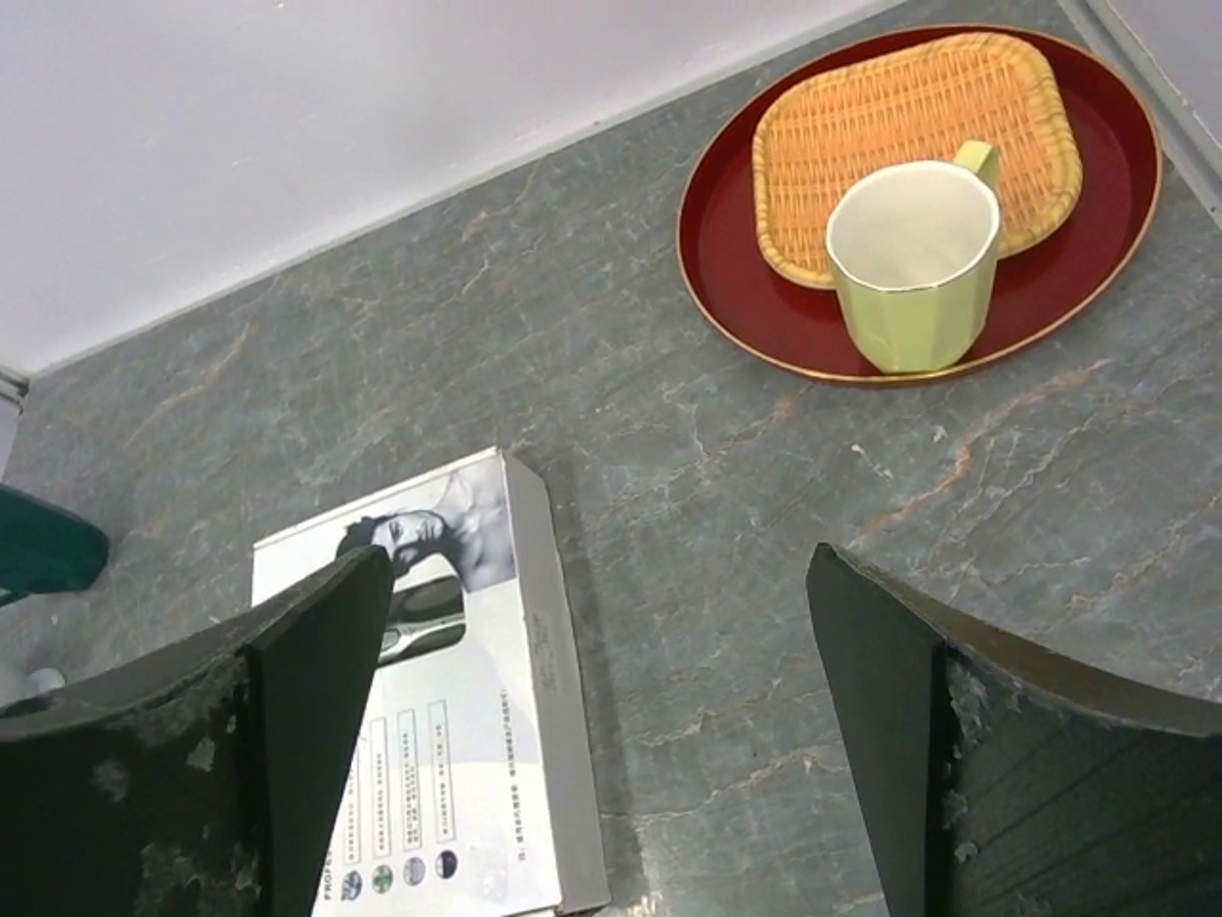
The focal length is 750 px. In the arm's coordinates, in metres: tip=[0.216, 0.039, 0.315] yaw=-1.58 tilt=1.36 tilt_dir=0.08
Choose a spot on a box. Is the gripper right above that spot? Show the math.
Box: pixel (449, 717)
Going straight down, the gripper lands at: (823, 739)
Gap right in the picture ≈ -0.196 m
Gap up in the picture ≈ 0.015 m
Picture right, in the arm's axes = (cos(yaw), sin(yaw)) = (cos(-1.58), sin(-1.58)) = (-0.009, -1.000)
Picture up, in the arm's axes = (-sin(yaw), cos(yaw)) = (1.000, -0.009)
Move = gap right × picture right + gap up × picture up = -0.196 × (-0.009, -1.000) + 0.015 × (1.000, -0.009) = (0.017, 0.196) m
New position = tip + move = (0.216, 0.039) + (0.017, 0.196) = (0.233, 0.235) m
Distance to move = √(0.017² + 0.196²) = 0.197 m
Lined up (within 0.02 m)? 0.197 ≥ 0.02, so no
